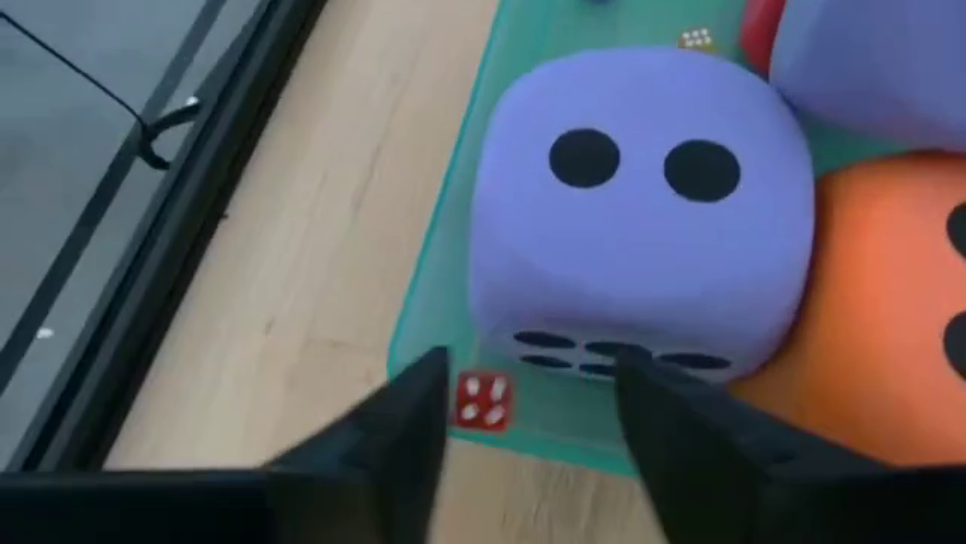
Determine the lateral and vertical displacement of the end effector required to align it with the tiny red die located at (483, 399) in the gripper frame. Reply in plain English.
Move 0.4 inches to the left and 0.6 inches down.
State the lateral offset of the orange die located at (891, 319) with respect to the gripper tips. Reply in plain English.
For the orange die located at (891, 319): 2.5 inches to the right.
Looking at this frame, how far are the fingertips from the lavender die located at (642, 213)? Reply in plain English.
Approximately 1.6 inches.
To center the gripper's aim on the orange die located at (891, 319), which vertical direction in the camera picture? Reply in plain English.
Move the hand up.
